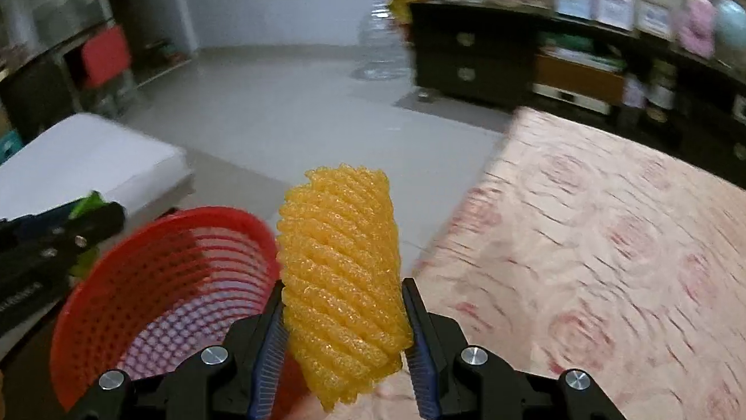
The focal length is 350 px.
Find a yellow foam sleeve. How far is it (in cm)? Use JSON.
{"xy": [346, 320], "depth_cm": 9.9}
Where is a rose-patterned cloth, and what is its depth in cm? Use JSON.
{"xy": [593, 251], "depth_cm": 26.2}
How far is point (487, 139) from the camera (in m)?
1.158
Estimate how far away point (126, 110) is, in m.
2.270
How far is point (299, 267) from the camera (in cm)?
11.2
